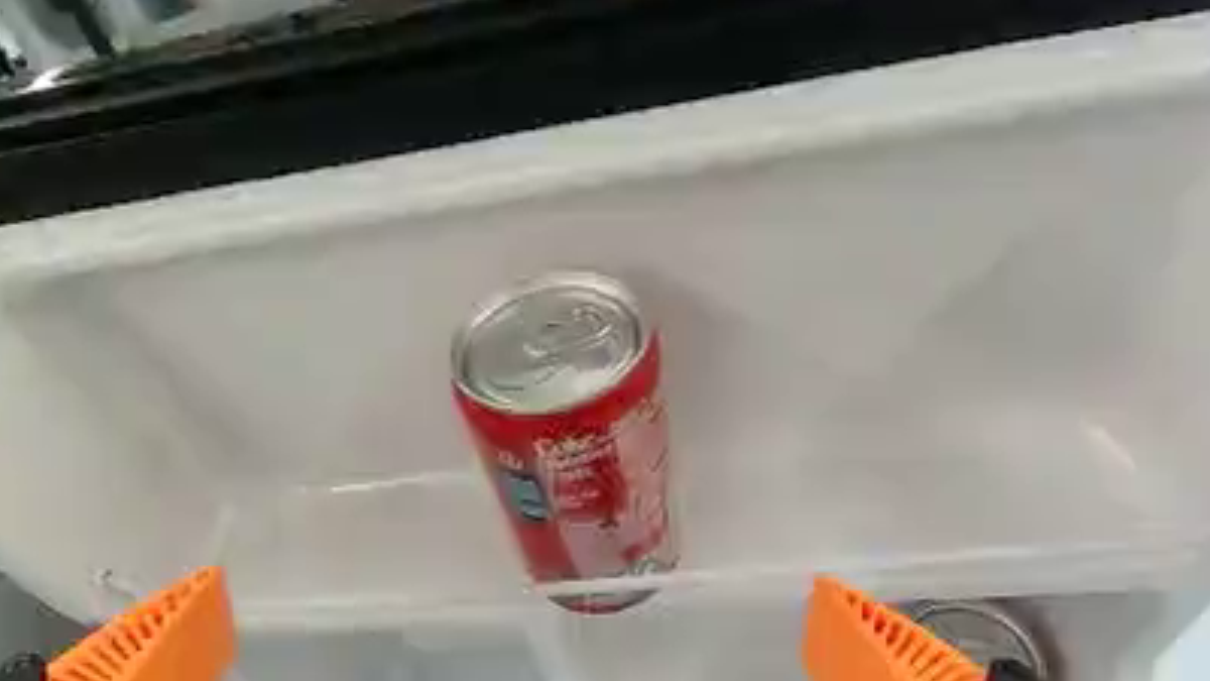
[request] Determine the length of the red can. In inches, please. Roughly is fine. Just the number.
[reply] 4
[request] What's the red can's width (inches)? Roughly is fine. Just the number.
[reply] 2
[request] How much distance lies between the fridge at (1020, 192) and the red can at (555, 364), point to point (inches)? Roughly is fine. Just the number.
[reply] 5
